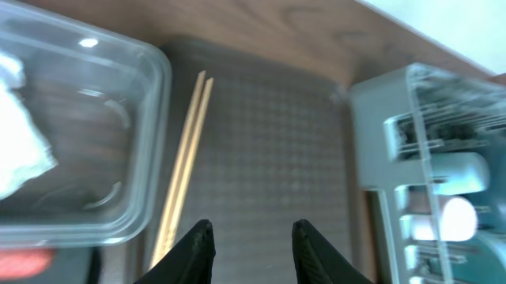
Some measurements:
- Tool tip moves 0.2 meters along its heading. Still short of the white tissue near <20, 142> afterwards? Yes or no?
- No
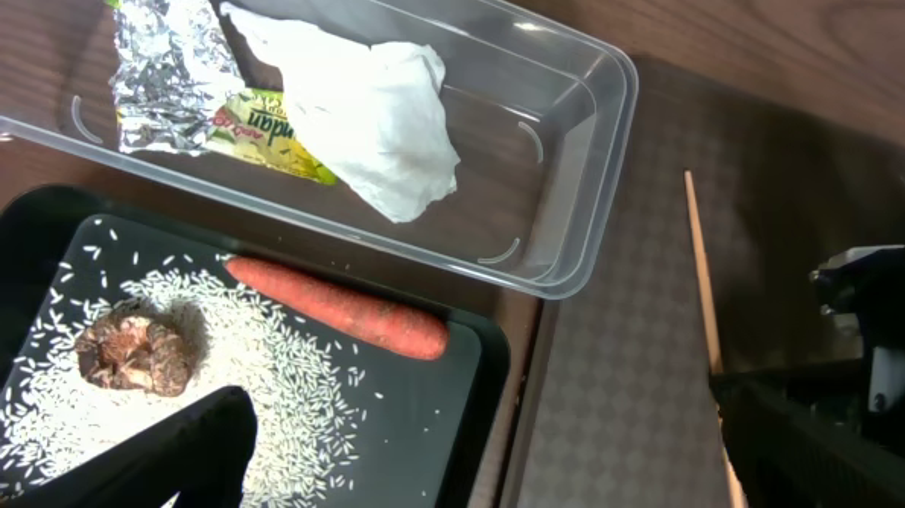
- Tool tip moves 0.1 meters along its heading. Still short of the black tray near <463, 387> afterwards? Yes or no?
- Yes
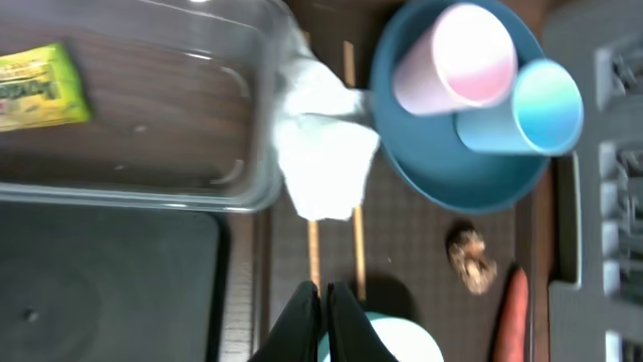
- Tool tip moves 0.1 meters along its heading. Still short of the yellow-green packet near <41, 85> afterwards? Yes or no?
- Yes
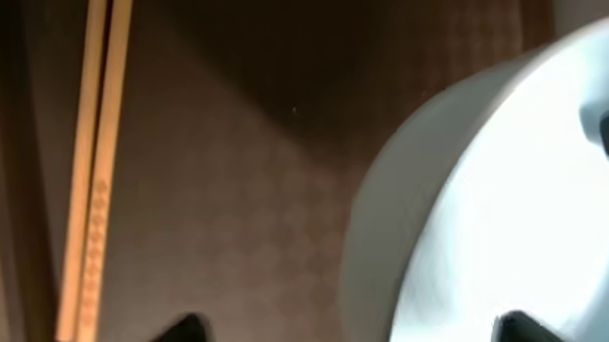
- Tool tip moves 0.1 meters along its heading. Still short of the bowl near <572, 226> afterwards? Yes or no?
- No
